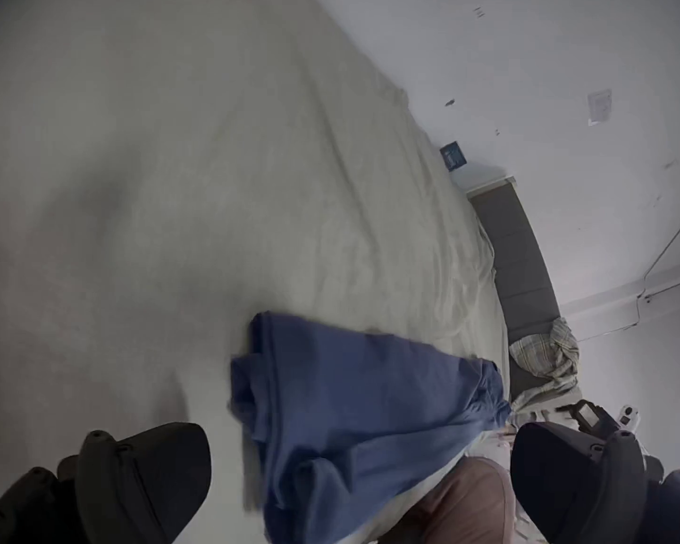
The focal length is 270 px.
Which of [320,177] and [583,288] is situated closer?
[320,177]

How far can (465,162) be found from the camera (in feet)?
4.157

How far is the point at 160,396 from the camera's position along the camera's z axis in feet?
0.325

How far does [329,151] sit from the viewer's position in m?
0.286

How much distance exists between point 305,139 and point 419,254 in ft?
0.914

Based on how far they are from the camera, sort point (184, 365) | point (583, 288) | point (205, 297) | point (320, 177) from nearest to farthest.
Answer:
point (184, 365)
point (205, 297)
point (320, 177)
point (583, 288)

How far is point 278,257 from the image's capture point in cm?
18.8

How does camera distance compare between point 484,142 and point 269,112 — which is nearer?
point 269,112

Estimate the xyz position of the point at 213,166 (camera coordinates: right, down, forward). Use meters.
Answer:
(-0.084, -0.070, 0.158)

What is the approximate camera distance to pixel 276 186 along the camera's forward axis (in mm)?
204

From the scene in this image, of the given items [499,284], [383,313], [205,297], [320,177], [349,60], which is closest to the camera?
[205,297]

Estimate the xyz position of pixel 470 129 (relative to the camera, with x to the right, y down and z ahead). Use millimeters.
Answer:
(610, -696, 1081)

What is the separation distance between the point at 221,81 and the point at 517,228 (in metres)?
1.356

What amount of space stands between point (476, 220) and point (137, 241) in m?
1.411

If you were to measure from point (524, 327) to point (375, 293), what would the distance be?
1.018m

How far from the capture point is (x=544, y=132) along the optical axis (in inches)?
39.17

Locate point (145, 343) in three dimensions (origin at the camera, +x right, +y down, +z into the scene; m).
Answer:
(-0.091, 0.031, 0.102)

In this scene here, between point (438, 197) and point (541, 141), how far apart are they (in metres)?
0.959

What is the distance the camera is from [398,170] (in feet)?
1.614

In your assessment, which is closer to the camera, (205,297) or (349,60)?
(205,297)

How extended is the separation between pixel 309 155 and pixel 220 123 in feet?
0.331

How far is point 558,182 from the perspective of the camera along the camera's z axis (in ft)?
4.211

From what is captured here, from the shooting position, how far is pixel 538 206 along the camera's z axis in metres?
1.525
